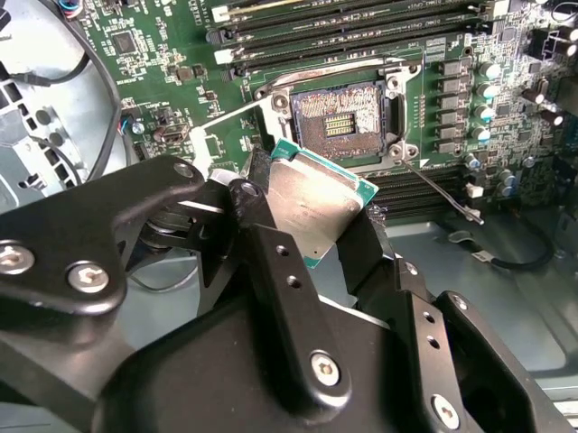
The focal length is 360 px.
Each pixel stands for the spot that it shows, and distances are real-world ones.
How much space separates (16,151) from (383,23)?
0.654ft

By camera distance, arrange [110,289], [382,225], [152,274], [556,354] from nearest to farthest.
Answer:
[110,289], [382,225], [556,354], [152,274]

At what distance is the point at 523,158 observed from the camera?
0.248 metres

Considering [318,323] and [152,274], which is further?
[152,274]

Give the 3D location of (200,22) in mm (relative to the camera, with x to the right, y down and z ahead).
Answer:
(-51, -111, 204)

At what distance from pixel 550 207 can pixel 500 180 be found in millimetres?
50

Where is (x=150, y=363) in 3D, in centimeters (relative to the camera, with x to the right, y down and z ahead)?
(-2.2, 2.4, 5.7)

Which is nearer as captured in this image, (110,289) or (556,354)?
(110,289)

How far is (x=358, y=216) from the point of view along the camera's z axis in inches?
5.81

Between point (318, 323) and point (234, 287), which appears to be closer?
point (318, 323)

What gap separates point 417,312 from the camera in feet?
0.303

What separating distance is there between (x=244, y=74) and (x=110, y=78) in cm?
8.2

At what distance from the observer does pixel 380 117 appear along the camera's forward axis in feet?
0.759

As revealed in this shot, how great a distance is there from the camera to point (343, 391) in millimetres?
61

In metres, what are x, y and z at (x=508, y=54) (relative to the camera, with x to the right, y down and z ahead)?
(0.131, -0.095, 0.210)

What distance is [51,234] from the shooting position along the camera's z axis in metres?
0.067

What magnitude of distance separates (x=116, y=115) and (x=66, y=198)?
160mm

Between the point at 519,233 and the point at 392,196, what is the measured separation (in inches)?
3.68

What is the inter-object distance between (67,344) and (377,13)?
0.212 meters

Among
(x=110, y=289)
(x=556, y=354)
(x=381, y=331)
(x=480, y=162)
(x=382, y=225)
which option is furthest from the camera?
(x=480, y=162)

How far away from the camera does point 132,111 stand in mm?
235

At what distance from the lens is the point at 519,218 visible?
0.263 metres

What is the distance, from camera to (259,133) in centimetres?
24.2
